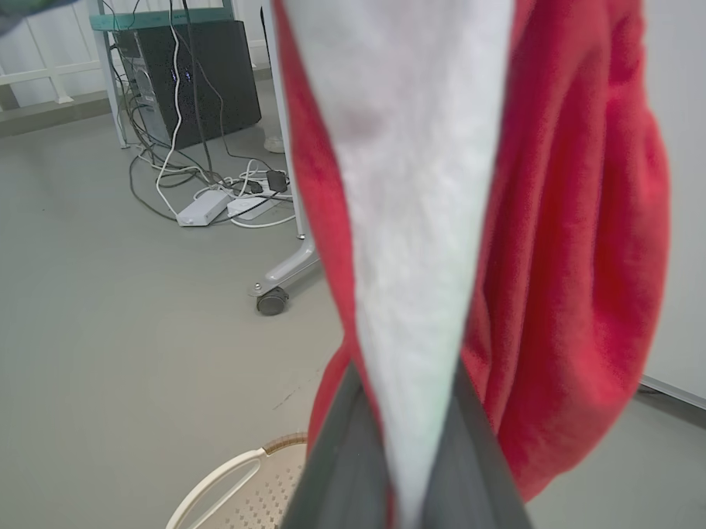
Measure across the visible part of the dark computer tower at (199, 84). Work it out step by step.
Actual span ≈ 52.0 cm
Edge pixels: (134, 91), (253, 79)
Span in the image = √((253 − 134)² + (91 − 79)²) = 120 px
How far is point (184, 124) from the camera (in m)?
1.556
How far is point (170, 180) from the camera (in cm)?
136.6
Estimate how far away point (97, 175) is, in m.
1.399
